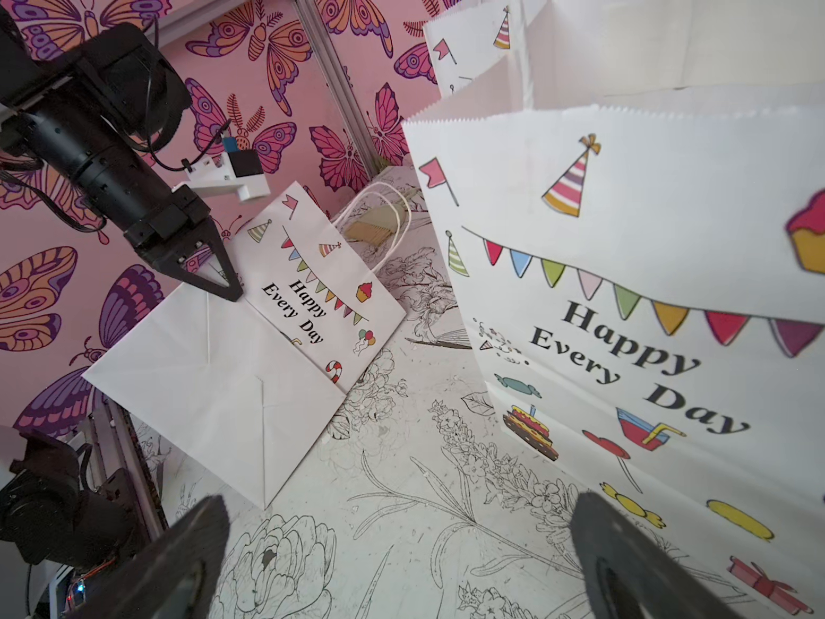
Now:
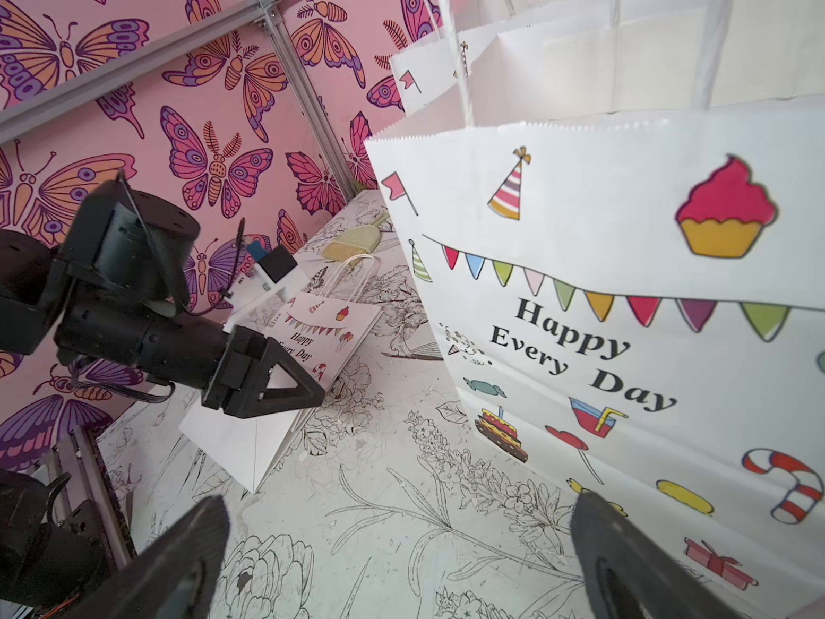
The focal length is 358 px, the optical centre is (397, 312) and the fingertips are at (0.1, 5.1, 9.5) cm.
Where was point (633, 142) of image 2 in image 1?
[742, 133]
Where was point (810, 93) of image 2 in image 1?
out of view
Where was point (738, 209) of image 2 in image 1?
out of view
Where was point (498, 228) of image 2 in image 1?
[552, 225]
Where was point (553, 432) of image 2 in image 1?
[592, 437]
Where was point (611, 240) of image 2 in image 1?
[694, 247]
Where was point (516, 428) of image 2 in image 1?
[548, 428]
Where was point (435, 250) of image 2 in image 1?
[474, 243]
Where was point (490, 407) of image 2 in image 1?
[522, 405]
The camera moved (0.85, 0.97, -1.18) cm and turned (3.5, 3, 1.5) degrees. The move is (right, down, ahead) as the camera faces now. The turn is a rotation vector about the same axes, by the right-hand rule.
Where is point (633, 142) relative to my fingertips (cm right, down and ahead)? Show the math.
In image 1: (742, 133)
Lens distortion: small
Corrected for the turn = (742, 133) rotated by (-3.5, -3, -1.5) degrees = (695, 159)
Shift in x = 695 - 633 = 62 px
Pixels from centre = 695 - 397 = 298 px
Depth = (focal length × move right - pixels from centre × move ahead) / shift = (358 × 0.85 - 298 × (-1.18)) / 62 = (304.3 - (-351.64)) / 62 = 655.94 / 62 = 10.6 cm
Right of the camera ≈ 7.0 cm
Down from the camera ≈ -4.7 cm
Offset = (right, down, depth) - fingertips = (7.0, -4.7, 10.6) - (0.1, 5.1, 9.5) = (6.9, -9.8, 1.1) cm
Between the fingers? no
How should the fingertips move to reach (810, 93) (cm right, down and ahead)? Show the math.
In image 1: out of view, so can't triangulate
Estimated depth ≈ 15.8 cm
Right of the camera ≈ 18.3 cm
Down from the camera ≈ -9.0 cm
Offset = (right, down, depth) - fingertips = (18.3, -9.0, 15.8) - (0.1, 5.1, 9.5) = (18.2, -14.1, 6.3) cm
Between the fingers? no
